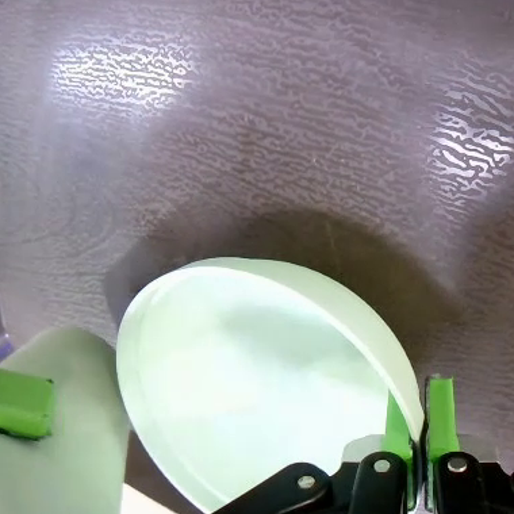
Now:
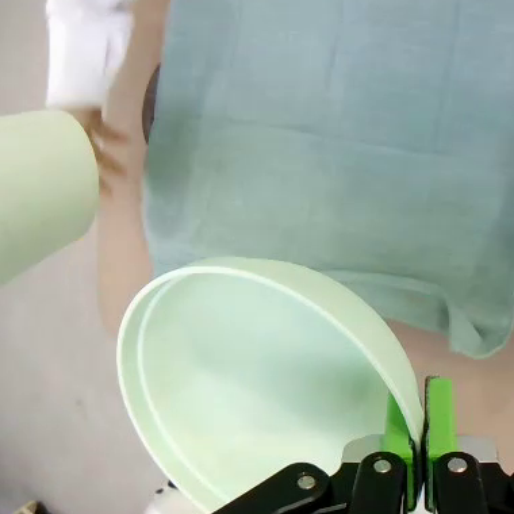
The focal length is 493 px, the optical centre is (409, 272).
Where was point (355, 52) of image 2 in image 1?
[200, 99]
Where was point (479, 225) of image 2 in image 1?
hidden
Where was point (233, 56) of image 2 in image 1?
[18, 99]
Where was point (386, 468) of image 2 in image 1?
on the gripper
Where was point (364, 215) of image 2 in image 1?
hidden
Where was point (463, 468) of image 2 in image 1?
on the gripper
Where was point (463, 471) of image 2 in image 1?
on the gripper
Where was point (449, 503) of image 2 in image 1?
on the gripper
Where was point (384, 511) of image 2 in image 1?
on the gripper
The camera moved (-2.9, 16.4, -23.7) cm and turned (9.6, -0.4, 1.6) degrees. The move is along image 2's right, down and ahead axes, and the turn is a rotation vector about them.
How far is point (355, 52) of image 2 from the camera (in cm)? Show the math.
Same point in image 1: (200, 99)
Lens distortion: too large to triangulate
Depth by eye ~ 41.0 cm
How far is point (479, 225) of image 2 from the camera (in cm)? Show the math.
Same point in image 1: hidden, so can't triangulate
Depth by eye ~ 41.4 cm
